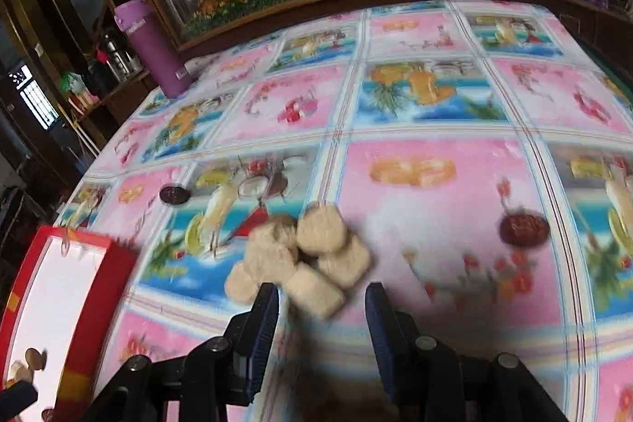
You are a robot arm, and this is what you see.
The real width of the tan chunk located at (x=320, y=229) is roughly 2.2 centimetres.
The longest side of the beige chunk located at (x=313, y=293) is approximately 2.4 centimetres.
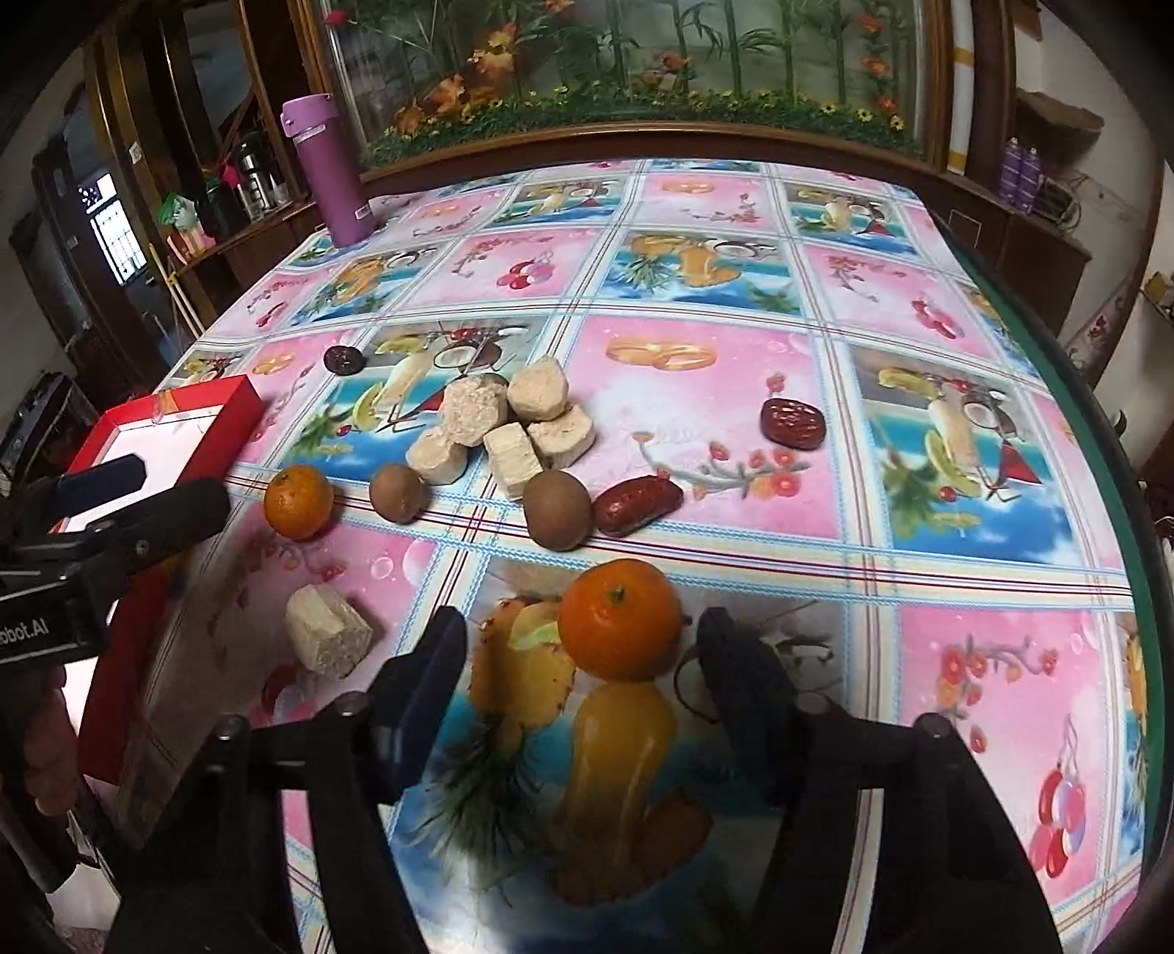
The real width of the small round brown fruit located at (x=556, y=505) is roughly 2.2 centimetres.
